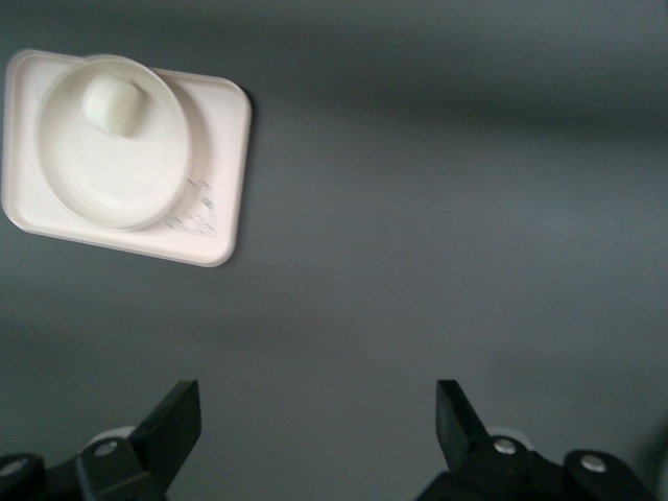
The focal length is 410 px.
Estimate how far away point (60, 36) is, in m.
0.494
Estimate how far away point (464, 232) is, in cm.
47.1
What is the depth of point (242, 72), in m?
0.475
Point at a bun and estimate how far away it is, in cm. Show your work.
Location: (115, 106)
Edge pixels: (103, 130), (123, 79)
Span in pixels = √((123 - 103)² + (130 - 79)²) = 55 px
Actual span ≈ 6.6 cm
Distance from the camera = focal length · actual span / span in pixels = 410 · 6.6 / 55 = 49.2 cm
